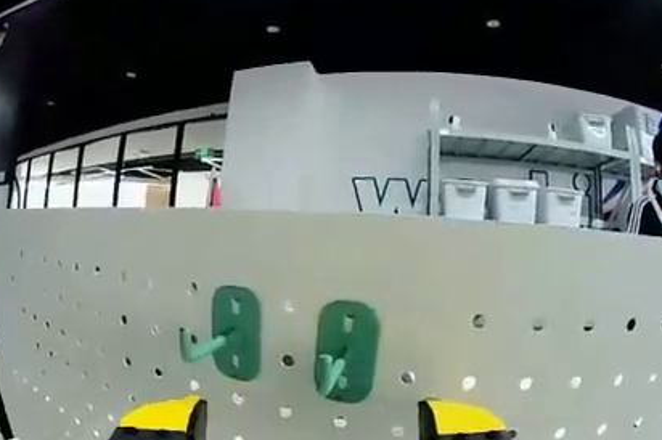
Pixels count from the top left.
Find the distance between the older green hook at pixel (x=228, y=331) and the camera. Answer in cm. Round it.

15 centimeters

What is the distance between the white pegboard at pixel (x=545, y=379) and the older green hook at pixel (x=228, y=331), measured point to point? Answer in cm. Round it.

14 centimeters

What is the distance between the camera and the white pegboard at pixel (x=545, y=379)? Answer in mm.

108 millimeters

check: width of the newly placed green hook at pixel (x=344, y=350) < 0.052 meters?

yes

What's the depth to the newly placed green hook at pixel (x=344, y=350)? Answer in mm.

134 millimeters

